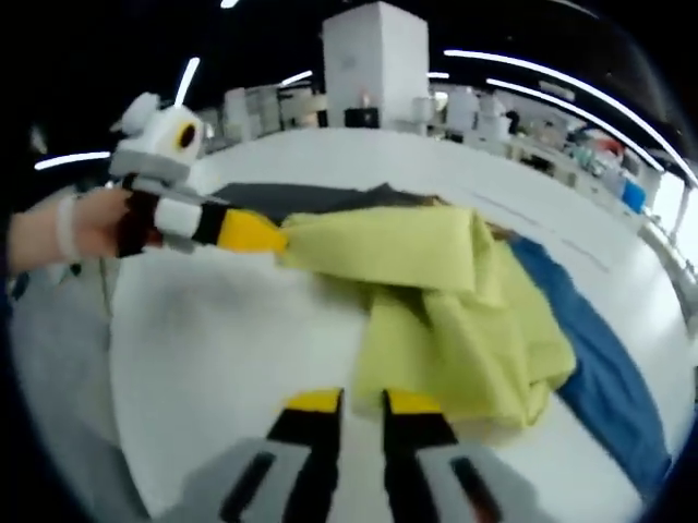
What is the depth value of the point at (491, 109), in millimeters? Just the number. 2581
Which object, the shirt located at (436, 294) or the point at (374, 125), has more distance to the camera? point at (374, 125)
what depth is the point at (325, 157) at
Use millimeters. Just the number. 557
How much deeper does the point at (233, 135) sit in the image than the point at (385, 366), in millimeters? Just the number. 4043
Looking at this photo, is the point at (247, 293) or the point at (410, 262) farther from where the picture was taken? point at (247, 293)
